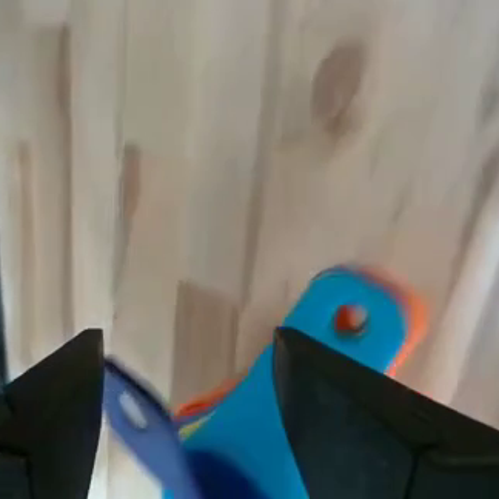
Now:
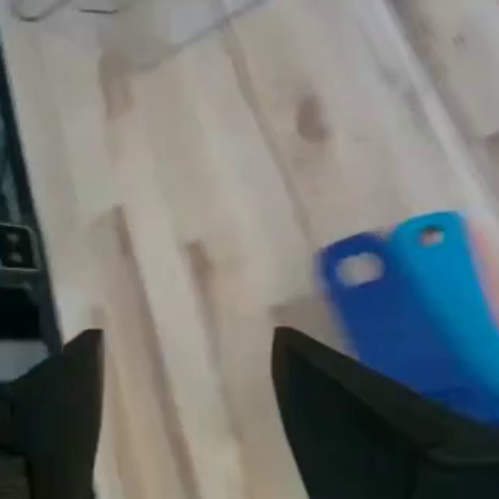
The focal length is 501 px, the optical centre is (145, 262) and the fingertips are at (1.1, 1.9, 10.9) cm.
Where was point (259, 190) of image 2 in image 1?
[226, 137]
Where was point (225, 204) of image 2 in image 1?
[181, 124]
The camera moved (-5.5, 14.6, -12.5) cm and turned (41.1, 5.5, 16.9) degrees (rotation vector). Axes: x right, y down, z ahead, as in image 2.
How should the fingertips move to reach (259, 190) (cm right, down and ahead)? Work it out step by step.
In image 1: (226, 137)
Lens distortion: small
Without the rotation = (226, 137) rotated by (-41.1, -5.5, -16.9) degrees = (195, 499)
Parallax in y = 499 - 190 = 309 px
Pixels from centre = 499 - 262 = 237 px
Depth = (focal length * move down - pixels from centre * move ahead) / parallax = (501 * 14.6 - 237 * (-12.5)) / 309 = (7314.6 - (-2962.5)) / 309 = 10277.1 / 309 = 33.3 cm
Right of the camera = (x - centre x) * depth / focal length = (259 - 145) * 33.3 / 501 = 7.6 cm
Down from the camera = (y - centre y) * depth / focal length = (190 - 262) * 33.3 / 501 = -4.8 cm
From the fingertips = (right, down, depth) - fingertips = (7.6, -4.8, 33.3) - (1.1, 1.9, 10.9) = (6.5, -6.7, 22.4) cm
If I closed now, would that point be between the fingertips? no
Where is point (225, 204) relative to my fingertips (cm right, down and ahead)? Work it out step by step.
In image 1: (181, 124)
Lens distortion: small
Without the rotation = (181, 124) rotated by (-41.1, -5.5, -16.9) degrees = (145, 500)
Parallax in y = 500 - 204 = 296 px
Pixels from centre = 500 - 262 = 238 px
Depth = (focal length * move down - pixels from centre * move ahead) / parallax = (501 * 14.6 - 238 * (-12.5)) / 296 = (7314.6 - (-2975)) / 296 = 10289.6 / 296 = 34.8 cm
Right of the camera = (x - centre x) * depth / focal length = (225 - 145) * 34.8 / 501 = 5.6 cm
Down from the camera = (y - centre y) * depth / focal length = (204 - 262) * 34.8 / 501 = -4.0 cm
From the fingertips = (right, down, depth) - fingertips = (5.6, -4.0, 34.8) - (1.1, 1.9, 10.9) = (4.5, -5.9, 23.9) cm
If I closed now, would that point be between the fingertips? no
